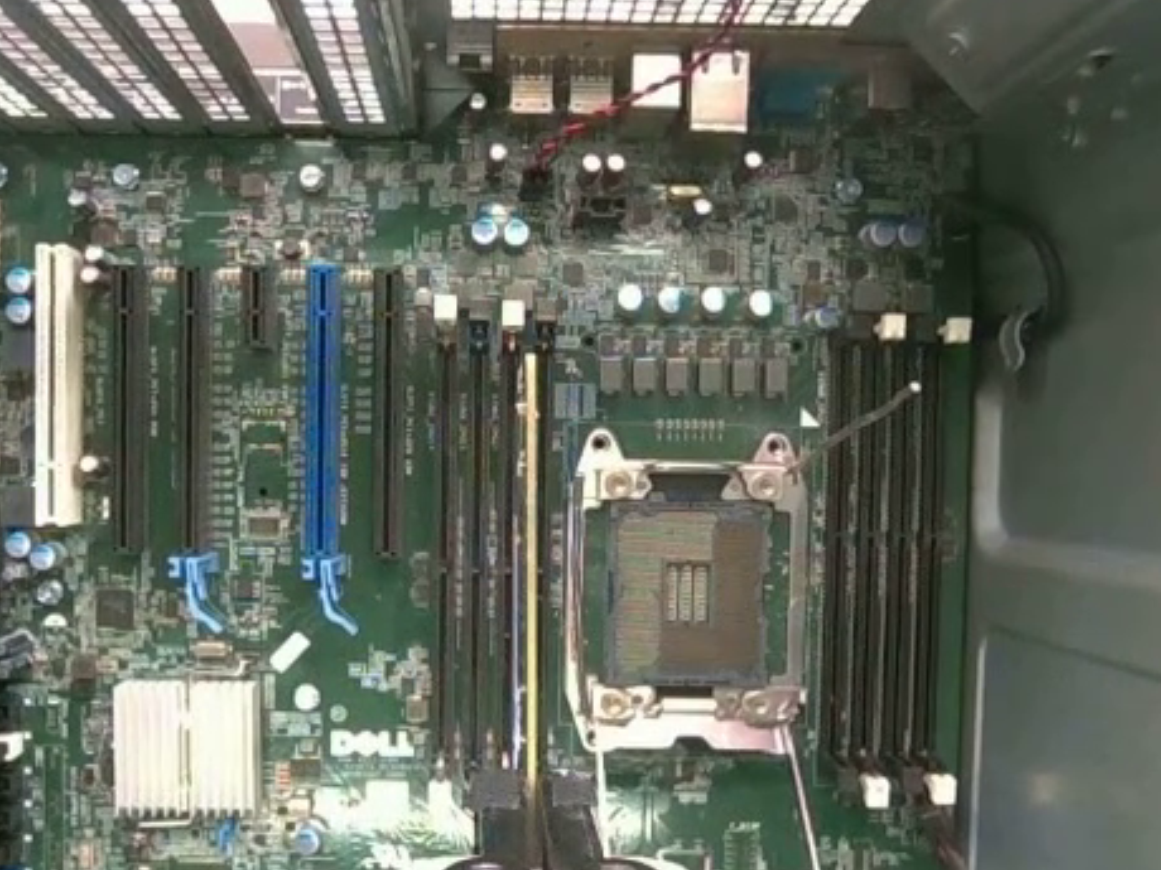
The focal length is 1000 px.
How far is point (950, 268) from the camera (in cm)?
31.7
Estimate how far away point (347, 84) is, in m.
0.271
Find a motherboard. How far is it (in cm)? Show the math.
Location: (415, 467)
Edges: (5, 564), (965, 515)
Span in the image = √((965 − 5)² + (564 − 515)²) = 961 px
Actual span ≈ 30.5 cm
Depth = focal length × actual span ÷ span in the image = 1000 × 30.5 ÷ 961 = 31.7 cm
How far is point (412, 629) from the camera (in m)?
0.318
